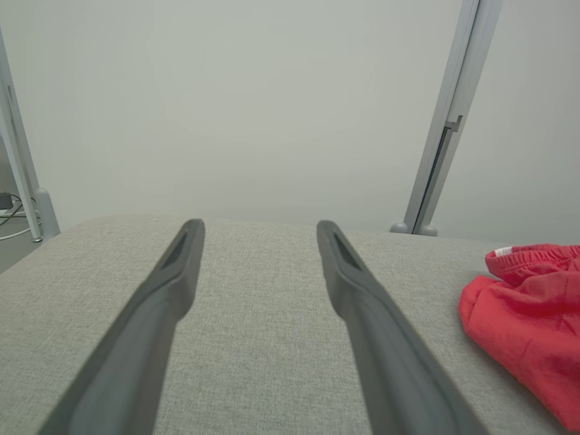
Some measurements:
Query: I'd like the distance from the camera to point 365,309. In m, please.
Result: 0.072
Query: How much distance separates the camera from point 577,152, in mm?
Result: 642
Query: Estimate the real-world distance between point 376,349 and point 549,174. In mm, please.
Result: 827
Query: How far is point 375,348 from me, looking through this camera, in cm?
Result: 6.5
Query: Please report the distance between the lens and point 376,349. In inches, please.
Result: 2.5
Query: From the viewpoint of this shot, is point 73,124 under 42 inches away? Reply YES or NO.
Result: YES
